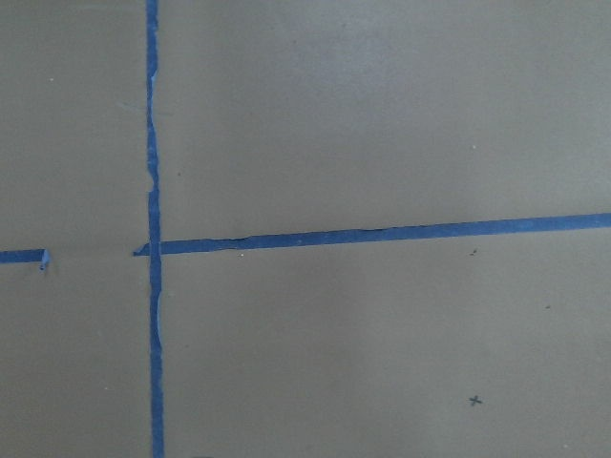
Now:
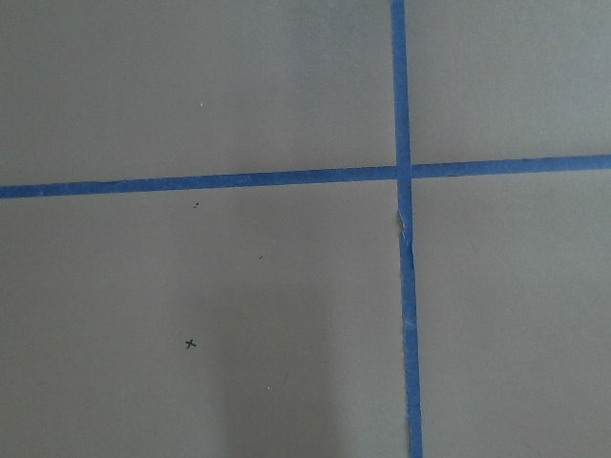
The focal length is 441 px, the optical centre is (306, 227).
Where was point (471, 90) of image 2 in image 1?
out of view
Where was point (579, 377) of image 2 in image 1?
out of view
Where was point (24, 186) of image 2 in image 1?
[279, 235]
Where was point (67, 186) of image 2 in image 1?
[328, 235]
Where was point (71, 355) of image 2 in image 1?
[341, 415]
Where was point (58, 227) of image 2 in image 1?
[320, 278]
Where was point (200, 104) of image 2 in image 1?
[472, 147]
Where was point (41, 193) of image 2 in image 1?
[299, 242]
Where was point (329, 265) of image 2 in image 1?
out of view
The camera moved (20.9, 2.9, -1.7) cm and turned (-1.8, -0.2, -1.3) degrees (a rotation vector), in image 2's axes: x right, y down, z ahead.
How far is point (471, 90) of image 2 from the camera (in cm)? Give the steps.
Match in image 1: out of view, so can't triangulate
Depth ≈ 32.4 cm
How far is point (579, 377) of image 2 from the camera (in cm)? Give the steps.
Match in image 1: out of view, so can't triangulate
Depth ≈ 30.9 cm
